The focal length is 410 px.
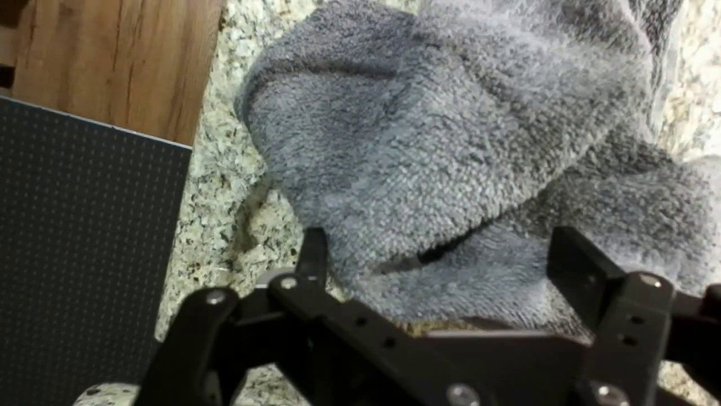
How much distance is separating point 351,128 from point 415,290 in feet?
0.265

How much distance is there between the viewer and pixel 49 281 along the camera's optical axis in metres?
1.195

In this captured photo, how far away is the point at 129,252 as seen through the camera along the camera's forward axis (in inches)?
46.98

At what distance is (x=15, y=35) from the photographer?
1057 mm

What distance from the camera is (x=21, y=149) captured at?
3.671 feet

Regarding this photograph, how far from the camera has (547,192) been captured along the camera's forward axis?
0.563 ft

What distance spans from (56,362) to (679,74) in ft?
5.238

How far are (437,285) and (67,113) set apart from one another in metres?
1.282

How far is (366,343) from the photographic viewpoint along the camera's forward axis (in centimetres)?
8.5

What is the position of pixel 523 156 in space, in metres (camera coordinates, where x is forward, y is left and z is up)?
(0.157, -0.061, 0.018)

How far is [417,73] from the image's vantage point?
0.563ft

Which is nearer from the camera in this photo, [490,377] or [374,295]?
[490,377]

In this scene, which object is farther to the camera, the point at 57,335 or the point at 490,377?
the point at 57,335

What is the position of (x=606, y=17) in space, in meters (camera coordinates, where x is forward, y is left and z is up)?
(0.190, -0.112, 0.086)

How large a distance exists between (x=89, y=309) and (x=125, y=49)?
0.750 metres

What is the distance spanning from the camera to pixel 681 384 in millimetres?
368

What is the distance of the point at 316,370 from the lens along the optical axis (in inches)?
3.89

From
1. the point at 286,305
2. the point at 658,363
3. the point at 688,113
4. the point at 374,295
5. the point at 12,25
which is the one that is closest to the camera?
the point at 658,363

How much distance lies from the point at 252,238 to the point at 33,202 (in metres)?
1.174

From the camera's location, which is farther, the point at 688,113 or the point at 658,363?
the point at 688,113

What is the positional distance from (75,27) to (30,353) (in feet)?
3.113

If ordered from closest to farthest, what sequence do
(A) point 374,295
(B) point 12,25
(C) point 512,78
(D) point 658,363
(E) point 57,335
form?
(D) point 658,363 → (A) point 374,295 → (C) point 512,78 → (B) point 12,25 → (E) point 57,335

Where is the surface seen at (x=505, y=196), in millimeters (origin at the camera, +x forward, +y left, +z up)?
(157, -54, 3)
